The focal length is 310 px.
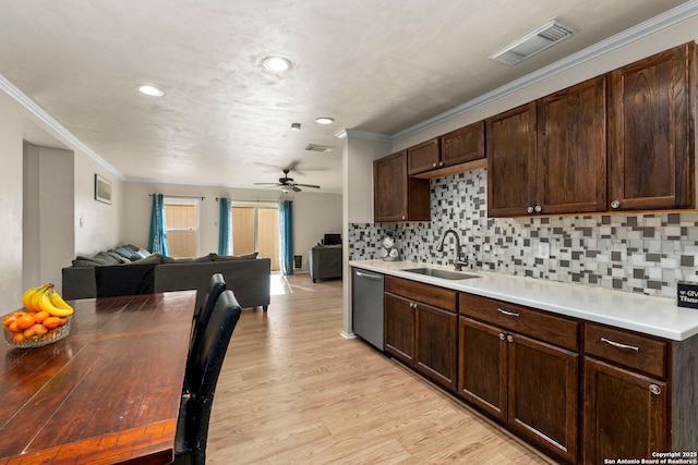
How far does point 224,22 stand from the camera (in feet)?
5.58

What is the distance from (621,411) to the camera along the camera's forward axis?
4.34ft

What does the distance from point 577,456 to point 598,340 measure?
1.92 feet

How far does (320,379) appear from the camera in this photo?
254cm

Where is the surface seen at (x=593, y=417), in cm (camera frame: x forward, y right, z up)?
(141, 112, -84)

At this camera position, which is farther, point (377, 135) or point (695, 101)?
point (377, 135)

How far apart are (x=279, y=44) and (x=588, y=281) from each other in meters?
2.46

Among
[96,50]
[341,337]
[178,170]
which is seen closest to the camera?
[96,50]

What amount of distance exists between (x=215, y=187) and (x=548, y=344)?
25.5ft

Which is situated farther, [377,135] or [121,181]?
[121,181]

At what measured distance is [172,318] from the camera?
1660 millimetres

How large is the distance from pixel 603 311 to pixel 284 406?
198cm

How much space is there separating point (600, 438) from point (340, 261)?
609cm

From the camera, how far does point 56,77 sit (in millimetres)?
2332

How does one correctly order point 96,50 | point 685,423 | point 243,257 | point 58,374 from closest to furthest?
1. point 58,374
2. point 685,423
3. point 96,50
4. point 243,257

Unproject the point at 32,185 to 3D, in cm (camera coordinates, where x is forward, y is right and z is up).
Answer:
(374, -383, 57)

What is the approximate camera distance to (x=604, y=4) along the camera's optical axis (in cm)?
158

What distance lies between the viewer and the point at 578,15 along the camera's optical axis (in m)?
1.66

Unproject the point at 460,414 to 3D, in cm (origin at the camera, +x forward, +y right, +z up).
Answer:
(206, 74, -121)

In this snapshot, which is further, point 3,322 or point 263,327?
point 263,327

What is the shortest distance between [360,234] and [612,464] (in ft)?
8.72

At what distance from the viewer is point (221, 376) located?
2.60 metres

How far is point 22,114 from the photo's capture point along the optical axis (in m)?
2.68
